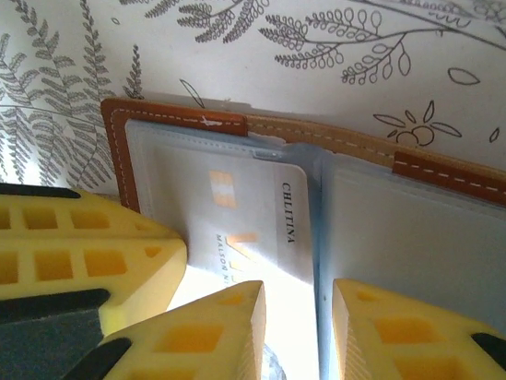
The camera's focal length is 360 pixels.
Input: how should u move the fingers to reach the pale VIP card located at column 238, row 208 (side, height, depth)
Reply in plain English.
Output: 1.7 cm to the left, 1.6 cm up and 1.7 cm forward.
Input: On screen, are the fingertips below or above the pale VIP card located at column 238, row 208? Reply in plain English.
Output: The fingertips appear below the pale VIP card located at column 238, row 208 in the frame.
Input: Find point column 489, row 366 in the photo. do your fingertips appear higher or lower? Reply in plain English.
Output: In the photo, the fingertips appear higher than point column 489, row 366.
